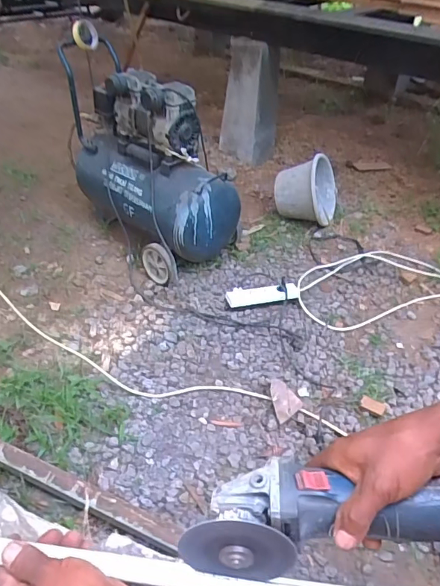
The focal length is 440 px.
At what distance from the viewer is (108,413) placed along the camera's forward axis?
1076 millimetres

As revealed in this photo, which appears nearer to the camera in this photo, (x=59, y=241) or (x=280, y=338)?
(x=280, y=338)

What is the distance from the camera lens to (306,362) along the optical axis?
1289 mm

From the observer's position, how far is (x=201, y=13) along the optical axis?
184.2 centimetres

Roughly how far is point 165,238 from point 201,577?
112.6cm

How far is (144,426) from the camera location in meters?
1.059

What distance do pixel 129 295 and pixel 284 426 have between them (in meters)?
0.661

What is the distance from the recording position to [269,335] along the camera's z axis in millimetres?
1332

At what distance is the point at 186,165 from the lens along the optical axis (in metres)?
1.421

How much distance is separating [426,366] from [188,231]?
0.818 m

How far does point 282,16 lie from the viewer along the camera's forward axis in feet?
5.281

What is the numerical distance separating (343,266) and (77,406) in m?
1.038

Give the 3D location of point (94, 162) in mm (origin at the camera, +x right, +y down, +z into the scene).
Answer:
(-437, -453, 1545)

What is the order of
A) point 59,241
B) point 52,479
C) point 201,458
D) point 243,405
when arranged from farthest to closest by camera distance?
point 59,241 → point 243,405 → point 201,458 → point 52,479

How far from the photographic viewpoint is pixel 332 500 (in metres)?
0.383

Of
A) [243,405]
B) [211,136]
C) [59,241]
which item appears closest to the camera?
[243,405]

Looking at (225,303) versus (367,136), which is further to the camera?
(367,136)

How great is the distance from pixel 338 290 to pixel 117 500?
3.309 ft

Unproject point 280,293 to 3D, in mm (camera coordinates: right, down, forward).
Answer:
(193, 1, 1425)

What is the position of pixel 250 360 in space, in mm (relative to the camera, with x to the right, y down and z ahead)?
(86, 191, 1258)

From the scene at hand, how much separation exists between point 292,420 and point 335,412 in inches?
4.97

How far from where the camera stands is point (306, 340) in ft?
4.428

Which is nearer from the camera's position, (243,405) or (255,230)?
(243,405)
